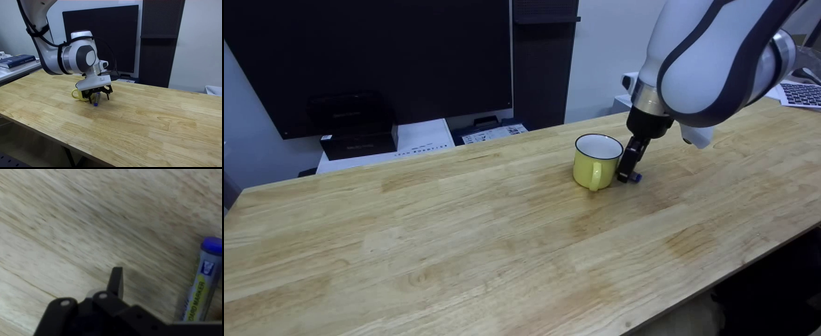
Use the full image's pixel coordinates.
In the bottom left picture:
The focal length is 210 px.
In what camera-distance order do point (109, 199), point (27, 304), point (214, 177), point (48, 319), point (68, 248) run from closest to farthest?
point (48, 319)
point (214, 177)
point (109, 199)
point (68, 248)
point (27, 304)

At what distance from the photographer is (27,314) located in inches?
8.31

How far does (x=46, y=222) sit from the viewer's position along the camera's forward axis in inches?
6.64

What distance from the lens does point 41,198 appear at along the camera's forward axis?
16.2 centimetres

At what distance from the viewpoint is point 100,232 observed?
16.2cm

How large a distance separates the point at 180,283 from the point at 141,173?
88 mm

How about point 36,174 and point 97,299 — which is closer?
point 97,299

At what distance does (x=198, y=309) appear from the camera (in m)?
0.148

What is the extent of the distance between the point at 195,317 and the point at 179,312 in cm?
2.3

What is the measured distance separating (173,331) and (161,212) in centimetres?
8.9

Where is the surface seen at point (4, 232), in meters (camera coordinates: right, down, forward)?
(-0.082, -0.016, 0.180)

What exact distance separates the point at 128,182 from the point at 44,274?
0.341ft

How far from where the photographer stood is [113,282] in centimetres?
13.4

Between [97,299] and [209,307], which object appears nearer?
[97,299]

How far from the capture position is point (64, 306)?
0.352ft

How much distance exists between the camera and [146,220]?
150 mm

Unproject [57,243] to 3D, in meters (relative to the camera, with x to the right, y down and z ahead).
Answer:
(-0.040, -0.007, 0.174)
